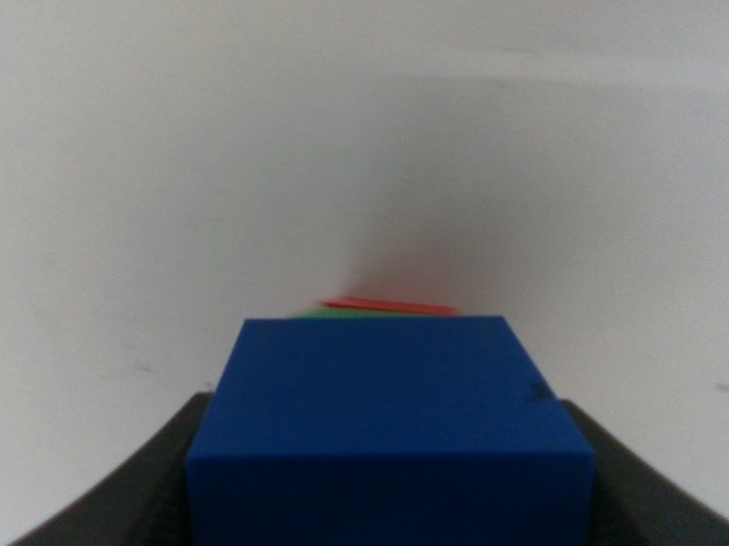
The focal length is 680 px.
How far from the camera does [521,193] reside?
291 millimetres

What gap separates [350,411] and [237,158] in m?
0.191

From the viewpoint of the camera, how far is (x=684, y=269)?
28.8cm

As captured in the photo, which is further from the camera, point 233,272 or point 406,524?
point 233,272

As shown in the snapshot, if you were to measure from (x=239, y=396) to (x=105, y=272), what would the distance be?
0.624 feet

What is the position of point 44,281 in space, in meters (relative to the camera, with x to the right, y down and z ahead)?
(-0.140, 0.004, 0.294)

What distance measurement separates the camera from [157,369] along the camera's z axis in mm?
293

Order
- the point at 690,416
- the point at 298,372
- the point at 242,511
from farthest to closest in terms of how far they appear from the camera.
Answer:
the point at 690,416
the point at 298,372
the point at 242,511

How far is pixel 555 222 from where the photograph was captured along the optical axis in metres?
0.290

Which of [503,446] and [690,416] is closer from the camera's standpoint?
[503,446]

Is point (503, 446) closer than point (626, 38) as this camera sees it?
Yes

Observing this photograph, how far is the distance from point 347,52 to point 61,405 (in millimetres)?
197

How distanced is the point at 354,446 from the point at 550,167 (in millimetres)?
208

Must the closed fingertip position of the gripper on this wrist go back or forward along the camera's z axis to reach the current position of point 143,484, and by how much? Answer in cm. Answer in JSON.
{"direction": "back", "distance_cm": 3.3}

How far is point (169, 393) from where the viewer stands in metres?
0.293

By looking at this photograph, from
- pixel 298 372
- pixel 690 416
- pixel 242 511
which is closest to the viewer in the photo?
pixel 242 511

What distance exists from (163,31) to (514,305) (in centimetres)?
19.1

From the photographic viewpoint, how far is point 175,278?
0.961 ft

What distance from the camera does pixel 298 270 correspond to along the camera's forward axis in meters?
0.291

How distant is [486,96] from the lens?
0.293 m

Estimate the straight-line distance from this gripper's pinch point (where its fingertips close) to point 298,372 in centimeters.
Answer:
2.8

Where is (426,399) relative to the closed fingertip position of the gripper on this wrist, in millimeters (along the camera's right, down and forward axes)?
(10, -9, 12)

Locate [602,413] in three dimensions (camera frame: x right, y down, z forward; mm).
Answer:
(97, 58, 288)

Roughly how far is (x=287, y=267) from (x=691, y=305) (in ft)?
0.545

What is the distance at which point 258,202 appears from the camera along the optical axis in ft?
0.960

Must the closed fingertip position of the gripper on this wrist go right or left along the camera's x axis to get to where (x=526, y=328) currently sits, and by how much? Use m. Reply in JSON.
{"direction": "right", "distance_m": 0.066}

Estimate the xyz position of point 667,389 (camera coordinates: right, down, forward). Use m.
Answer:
(0.123, 0.047, 0.287)
